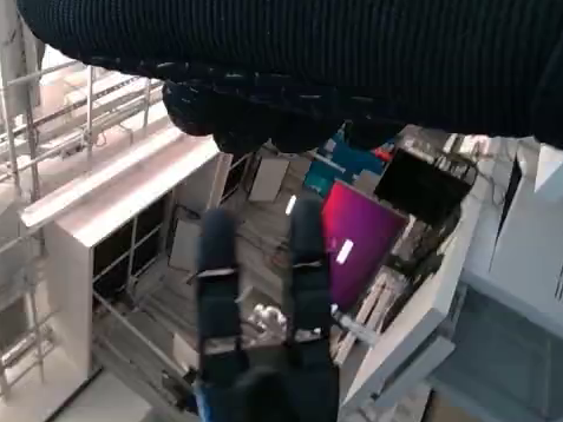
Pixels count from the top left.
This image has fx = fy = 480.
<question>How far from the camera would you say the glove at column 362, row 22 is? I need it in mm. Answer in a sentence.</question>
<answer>The distance between the lens and the glove at column 362, row 22 is 56 millimetres.</answer>
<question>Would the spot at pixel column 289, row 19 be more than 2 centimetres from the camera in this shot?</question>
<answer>yep</answer>
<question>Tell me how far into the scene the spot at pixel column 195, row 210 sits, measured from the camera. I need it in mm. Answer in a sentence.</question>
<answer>The range from the camera to the spot at pixel column 195, row 210 is 3771 millimetres.</answer>
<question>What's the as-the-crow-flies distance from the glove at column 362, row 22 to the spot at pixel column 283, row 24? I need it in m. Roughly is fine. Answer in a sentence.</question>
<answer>The straight-line distance between the glove at column 362, row 22 and the spot at pixel column 283, row 24 is 0.01 metres.</answer>
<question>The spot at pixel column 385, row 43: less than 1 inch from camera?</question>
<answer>nope</answer>
